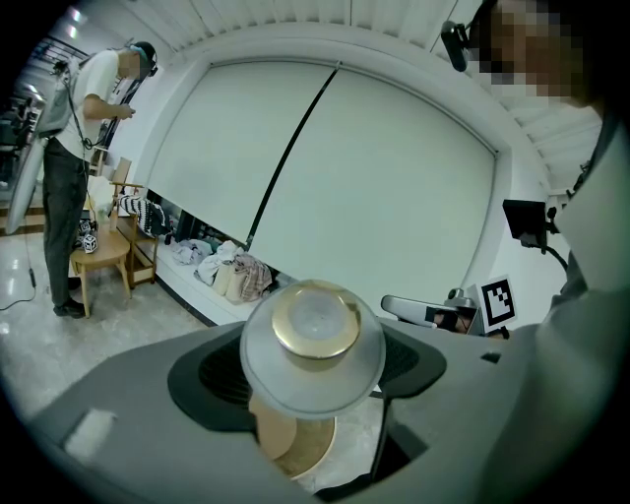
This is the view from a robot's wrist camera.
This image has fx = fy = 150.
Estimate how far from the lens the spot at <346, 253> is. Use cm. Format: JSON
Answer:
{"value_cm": 103.2}
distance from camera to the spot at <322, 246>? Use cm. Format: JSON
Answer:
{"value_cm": 104.6}
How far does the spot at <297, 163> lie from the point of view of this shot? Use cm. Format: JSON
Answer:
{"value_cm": 99.8}
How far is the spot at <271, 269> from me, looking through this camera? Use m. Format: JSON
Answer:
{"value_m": 1.189}
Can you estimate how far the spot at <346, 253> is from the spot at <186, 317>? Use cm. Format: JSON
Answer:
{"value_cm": 143.3}
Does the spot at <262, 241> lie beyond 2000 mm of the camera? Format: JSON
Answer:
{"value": false}
